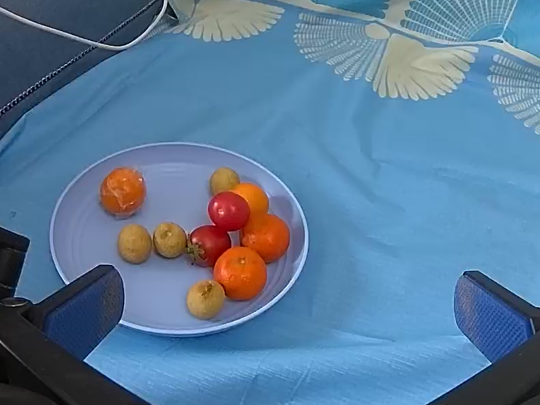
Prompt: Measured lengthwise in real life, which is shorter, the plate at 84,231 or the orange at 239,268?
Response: orange

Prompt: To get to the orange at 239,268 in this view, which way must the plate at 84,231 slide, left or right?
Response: right

